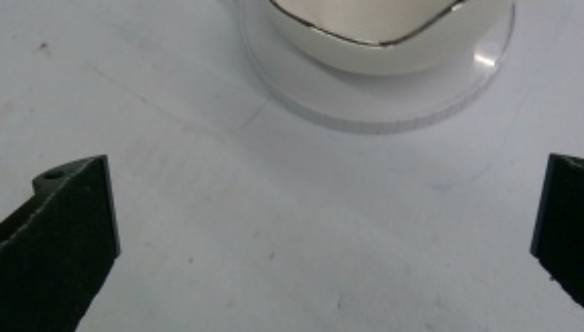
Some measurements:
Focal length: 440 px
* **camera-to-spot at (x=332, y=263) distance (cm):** 23.5
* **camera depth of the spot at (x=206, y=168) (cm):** 26.0
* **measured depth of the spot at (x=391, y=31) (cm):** 26.3
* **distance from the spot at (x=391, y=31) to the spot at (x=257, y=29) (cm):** 8.2
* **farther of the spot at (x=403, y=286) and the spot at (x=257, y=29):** spot at (x=257, y=29)
